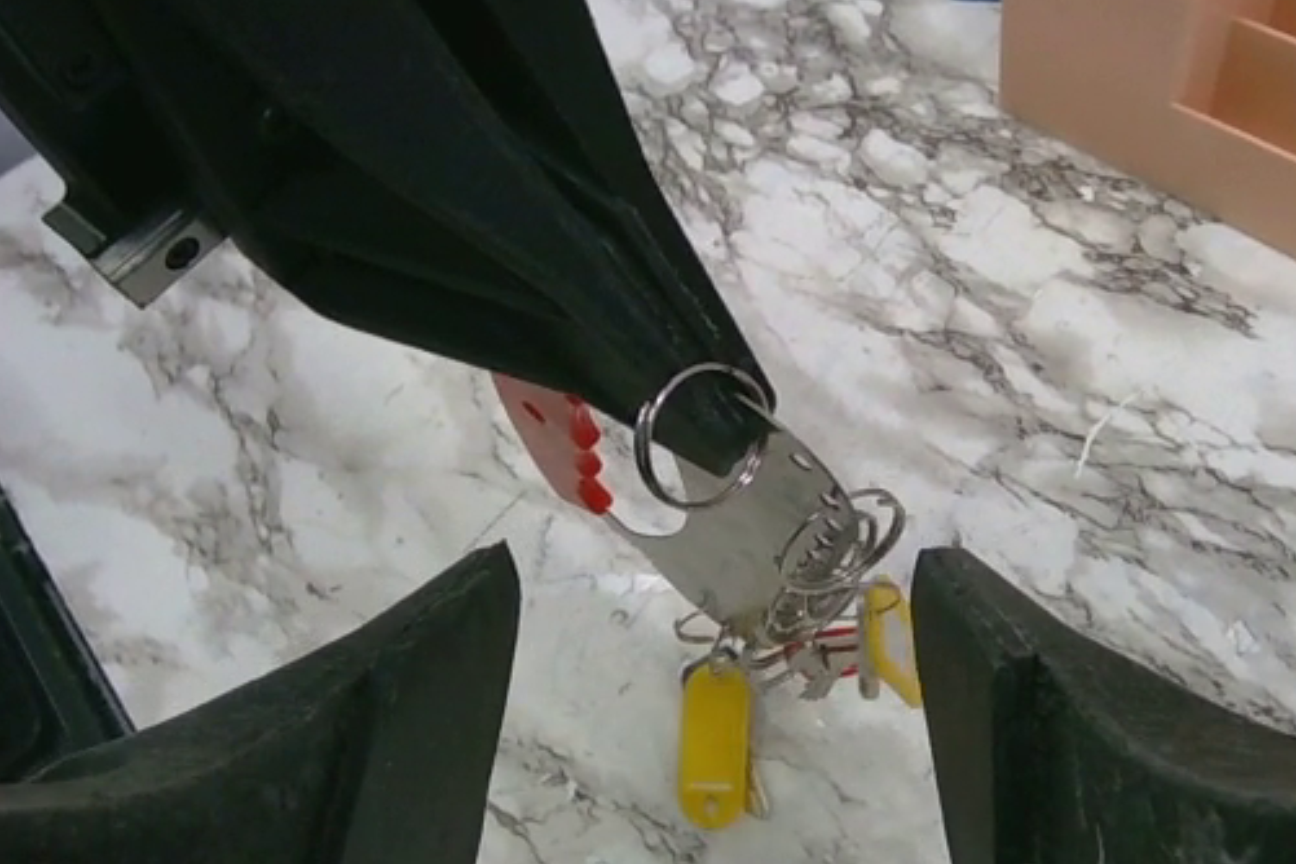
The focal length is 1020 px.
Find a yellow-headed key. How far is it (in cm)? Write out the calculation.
Location: (717, 699)
Edge pixels: (712, 829), (717, 666)
Size in pixels = √((717 - 712)² + (829 - 666)²) = 163 px
Physical size ≈ 4.7 cm
Depth = focal length · physical size / size in pixels = 1020 · 4.7 / 163 = 29.4 cm
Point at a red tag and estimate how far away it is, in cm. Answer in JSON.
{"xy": [557, 428], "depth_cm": 23.1}
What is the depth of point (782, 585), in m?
0.186
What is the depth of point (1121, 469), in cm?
34.4
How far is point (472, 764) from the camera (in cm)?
12.3
